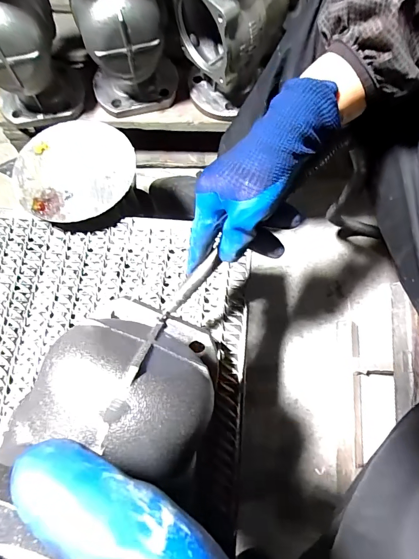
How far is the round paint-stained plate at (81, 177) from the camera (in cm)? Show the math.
Edges: (12, 171), (135, 171)
True size ≈ 17.1 cm
Size in the image = 135 - 12 = 123 px
Focal length ≈ 350 px
Distance from the camera = focal length * true size / size in the image = 350 * 17.1 / 123 = 48.7 cm
